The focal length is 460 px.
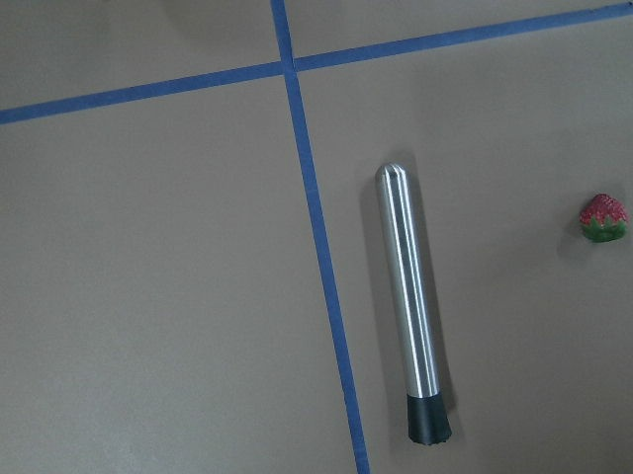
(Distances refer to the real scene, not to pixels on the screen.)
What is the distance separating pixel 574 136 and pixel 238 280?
0.279 m

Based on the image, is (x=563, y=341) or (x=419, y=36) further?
(x=563, y=341)

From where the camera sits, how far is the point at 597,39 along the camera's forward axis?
347 millimetres

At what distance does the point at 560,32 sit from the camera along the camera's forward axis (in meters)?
0.345

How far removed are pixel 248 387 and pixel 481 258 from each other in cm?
20.6

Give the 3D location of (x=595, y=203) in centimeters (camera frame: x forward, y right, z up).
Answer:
(34.3, 20.9, 2.6)

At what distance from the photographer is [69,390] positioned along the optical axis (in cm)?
34.8

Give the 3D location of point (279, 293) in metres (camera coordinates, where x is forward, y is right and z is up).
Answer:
(0.350, -0.028, -0.042)

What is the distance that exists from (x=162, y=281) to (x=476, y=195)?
0.247m

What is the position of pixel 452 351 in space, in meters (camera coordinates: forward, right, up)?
(0.360, 0.106, -0.088)

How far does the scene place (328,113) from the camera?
1.123 ft

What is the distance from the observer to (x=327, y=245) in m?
0.349

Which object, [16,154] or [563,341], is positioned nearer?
[16,154]

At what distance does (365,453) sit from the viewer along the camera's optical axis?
0.363 metres

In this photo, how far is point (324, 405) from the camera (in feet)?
1.176

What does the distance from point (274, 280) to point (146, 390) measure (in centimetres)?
12.9

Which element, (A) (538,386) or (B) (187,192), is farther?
(A) (538,386)

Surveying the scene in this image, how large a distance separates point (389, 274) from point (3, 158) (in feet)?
0.972

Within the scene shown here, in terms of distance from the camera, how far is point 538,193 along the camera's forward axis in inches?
13.90

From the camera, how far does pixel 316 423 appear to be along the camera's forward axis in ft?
1.179

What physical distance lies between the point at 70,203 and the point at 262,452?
23.9 centimetres
